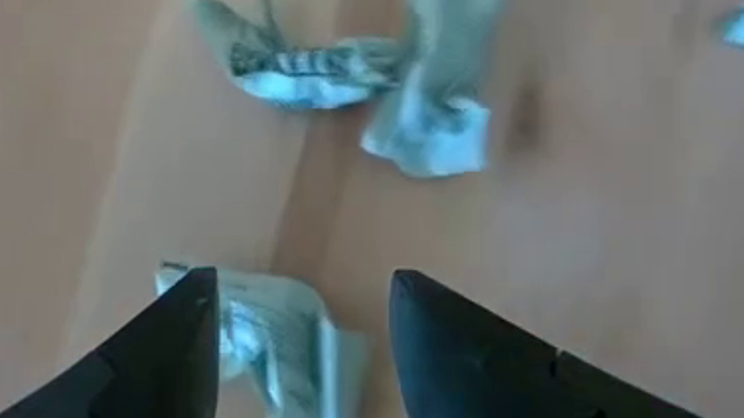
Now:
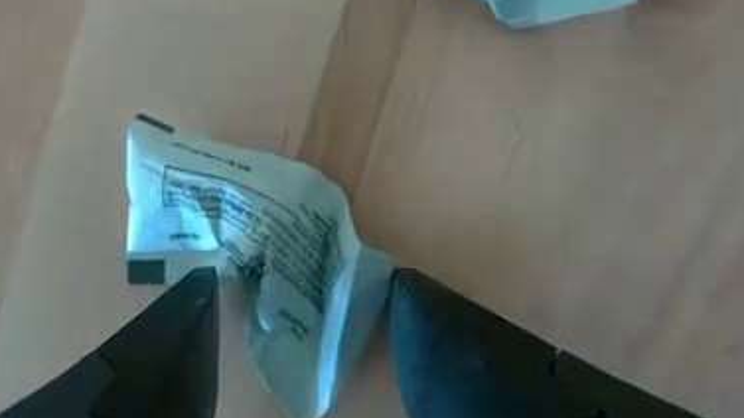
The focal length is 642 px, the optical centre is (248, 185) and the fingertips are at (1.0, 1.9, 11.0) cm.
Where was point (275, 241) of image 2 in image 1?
[274, 338]
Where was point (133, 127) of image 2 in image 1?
[161, 272]
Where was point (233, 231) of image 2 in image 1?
[243, 335]
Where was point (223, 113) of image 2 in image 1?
[215, 248]
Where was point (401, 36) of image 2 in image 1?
[340, 185]
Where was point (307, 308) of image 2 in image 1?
[307, 386]
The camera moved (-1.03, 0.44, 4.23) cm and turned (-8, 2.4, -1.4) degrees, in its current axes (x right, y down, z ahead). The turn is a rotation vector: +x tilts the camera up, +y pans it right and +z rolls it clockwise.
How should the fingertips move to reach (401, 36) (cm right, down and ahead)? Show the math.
In image 1: (340, 185)
Lens distortion: small
With the camera's turn undone = (340, 185) rotated by (8, -2.4, 1.4) degrees = (314, 97)
Shift in x = 314 - 401 = -87 px
Pixels from centre = 314 - 248 = 66 px
Depth = (focal length * move right - pixels from centre * move ahead) / shift = (642 * (-1.03) - 66 * 4.23) / (-87) = (-661.26 - 279.18) / (-87) = -940.44 / (-87) = 10.8 cm
Right of the camera = (x - centre x) * depth / focal length = (401 - 248) * 10.8 / 642 = 2.6 cm
Down from the camera = (y - centre y) * depth / focal length = (36 - 185) * 10.8 / 642 = -2.5 cm
From the fingertips = (right, down, depth) - fingertips = (2.6, -2.5, 10.8) - (1.0, 1.9, 11.0) = (1.6, -4.4, -0.2) cm
Would closing now pinch that exact spot? no
